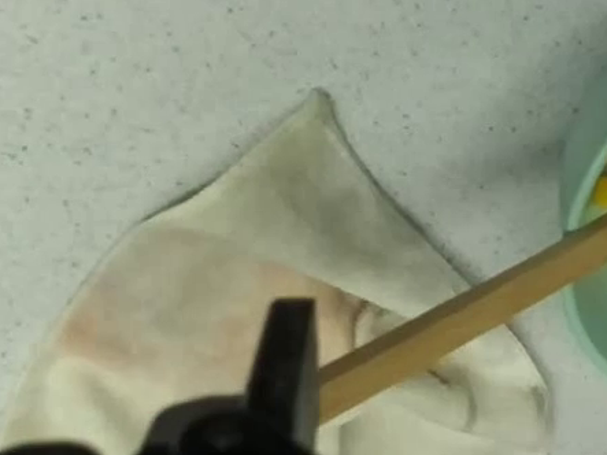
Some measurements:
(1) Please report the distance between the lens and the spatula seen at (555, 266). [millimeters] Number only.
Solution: 315
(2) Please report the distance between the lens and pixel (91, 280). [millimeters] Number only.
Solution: 415
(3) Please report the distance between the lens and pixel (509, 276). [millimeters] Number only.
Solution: 304
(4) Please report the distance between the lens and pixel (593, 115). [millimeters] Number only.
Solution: 354
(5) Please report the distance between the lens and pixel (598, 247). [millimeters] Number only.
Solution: 327
